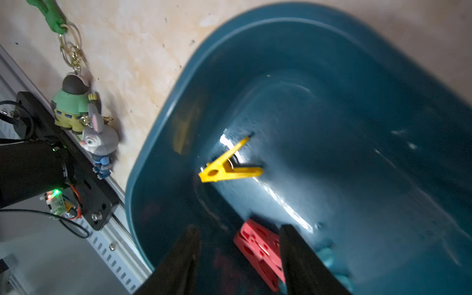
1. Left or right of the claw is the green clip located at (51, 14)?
To grasp the green clip located at (51, 14), the jaws have to slide left.
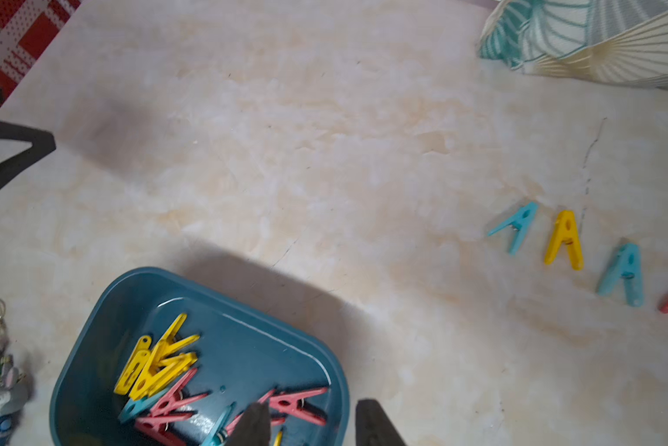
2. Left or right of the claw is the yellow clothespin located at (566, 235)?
To grasp the yellow clothespin located at (566, 235), the jaws have to slide right.
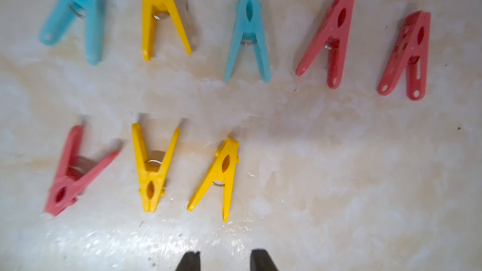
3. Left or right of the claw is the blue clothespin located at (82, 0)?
To grasp the blue clothespin located at (82, 0), the jaws have to slide left.
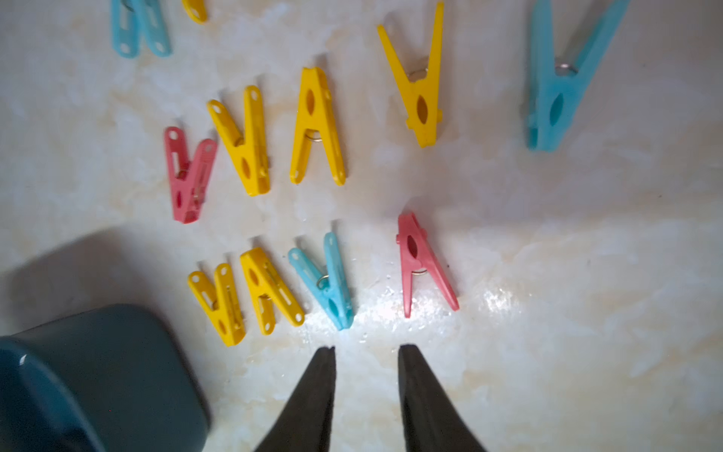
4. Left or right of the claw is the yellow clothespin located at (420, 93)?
To grasp the yellow clothespin located at (420, 93), the jaws have to slide right.
